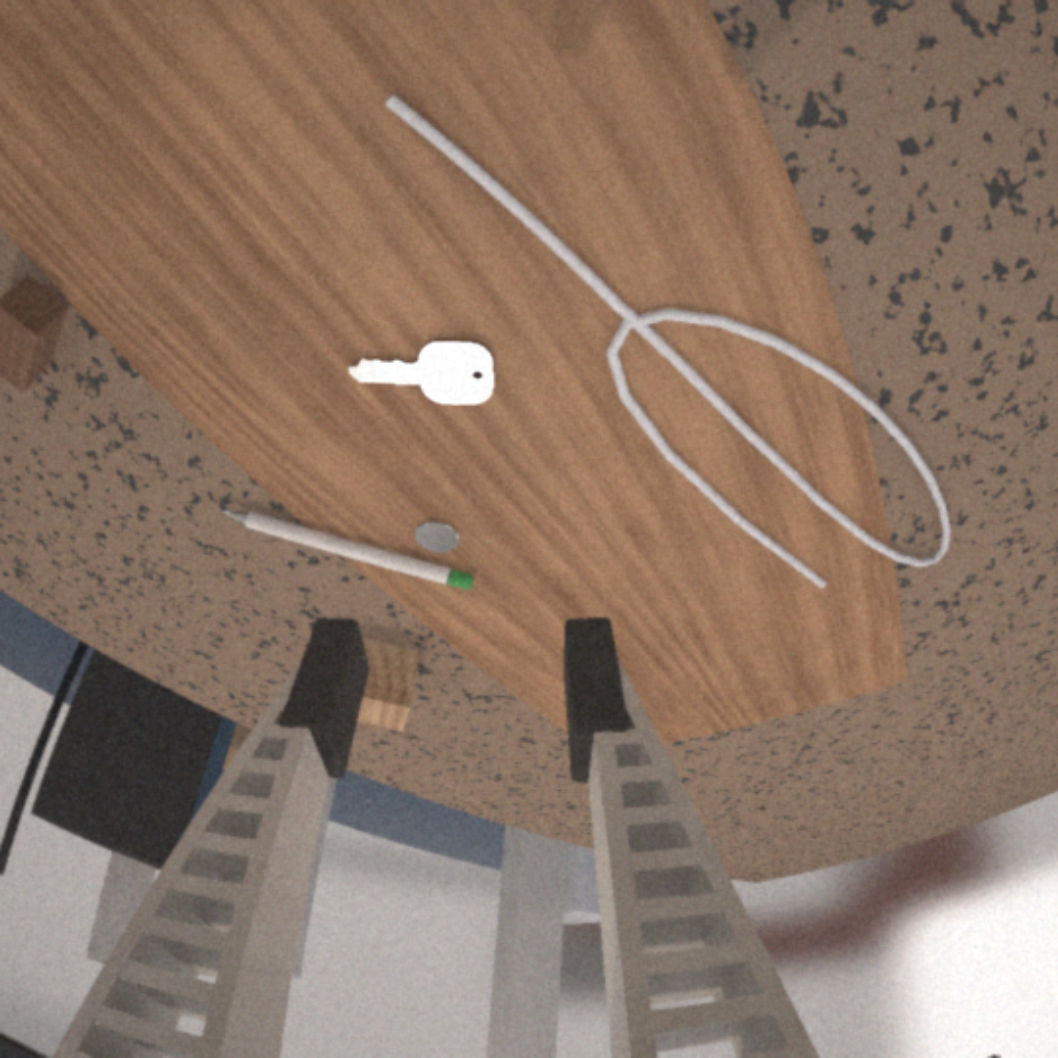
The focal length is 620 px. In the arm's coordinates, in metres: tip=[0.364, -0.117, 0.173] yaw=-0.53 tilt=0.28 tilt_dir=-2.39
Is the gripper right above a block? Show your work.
Block: at (24, 332)
Going straight down, the gripper lands at: (520, 302)
Error right in the image ≈ -0.177 m
Error up in the image ≈ 0.012 m (as if seen from straight overhead; perspective puts the point's pixel below the landing spot)
Image right, in the arm's axes = (cos(yaw), sin(yaw)) = (cos(-0.53), sin(-0.53)) = (0.863, -0.506)
Image up, in the arm's axes = (-sin(yaw), cos(yaw)) = (0.506, 0.863)
Move = error right × image right + error up × image up = -0.177 × (0.863, -0.506) + 0.012 × (0.506, 0.863) = (-0.147, 0.100) m
Target = tip + move = (0.364, -0.117) + (-0.147, 0.100) = (0.217, -0.017) m
Distance to move = √((-0.147)² + 0.100²) = 0.178 m
Lined up (within 0.02 m)? 0.178 ≥ 0.02, so no
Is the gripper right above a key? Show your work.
Key: at (437, 371)
Going straight down, the gripper lands at: (520, 302)
Error right in the image ≈ -0.026 m
Error up in the image ≈ -0.023 m
Image right, in the arm's axes = (cos(yaw), sin(yaw)) = (cos(-0.53), sin(-0.53)) = (0.863, -0.506)
Image up, in the arm's axes = (-sin(yaw), cos(yaw)) = (0.506, 0.863)
Move = error right × image right + error up × image up = -0.026 × (0.863, -0.506) + (-0.023) × (0.506, 0.863) = (-0.034, -0.007) m
Target = tip + move = (0.364, -0.117) + (-0.034, -0.007) = (0.330, -0.124) m
Distance to move = √((-0.034)² + (-0.007)²) = 0.035 m
Lined up (within 0.02 m)? 0.035 ≥ 0.02, so no
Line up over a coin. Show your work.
Coin: at (437, 535)
Going straight down, the gripper lands at: (520, 302)
Error right in the image ≈ -0.035 m
Error up in the image ≈ -0.105 m
Image right, in the arm's axes = (cos(yaw), sin(yaw)) = (cos(-0.53), sin(-0.53)) = (0.863, -0.506)
Image up, in the arm's axes = (-sin(yaw), cos(yaw)) = (0.506, 0.863)
Move = error right × image right + error up × image up = -0.035 × (0.863, -0.506) + (-0.105) × (0.506, 0.863) = (-0.083, -0.073) m
Target = tip + move = (0.364, -0.117) + (-0.083, -0.073) = (0.281, -0.190) m
Distance to move = √((-0.083)² + (-0.073)²) = 0.111 m
Lined up to begin with (within 0.02 m)? 0.111 ≥ 0.02, so no
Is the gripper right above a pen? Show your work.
Pen: at (353, 549)
Going straight down, the gripper lands at: (520, 302)
Error right in the image ≈ -0.072 m
Error up in the image ≈ -0.112 m
Image right, in the arm's axes = (cos(yaw), sin(yaw)) = (cos(-0.53), sin(-0.53)) = (0.863, -0.506)
Image up, in the arm's axes = (-sin(yaw), cos(yaw)) = (0.506, 0.863)
Move = error right × image right + error up × image up = -0.072 × (0.863, -0.506) + (-0.112) × (0.506, 0.863) = (-0.119, -0.060) m
Target = tip + move = (0.364, -0.117) + (-0.119, -0.060) = (0.245, -0.177) m
Distance to move = √((-0.119)² + (-0.060)²) = 0.133 m
Lined up (within 0.02 m)? 0.133 ≥ 0.02, so no
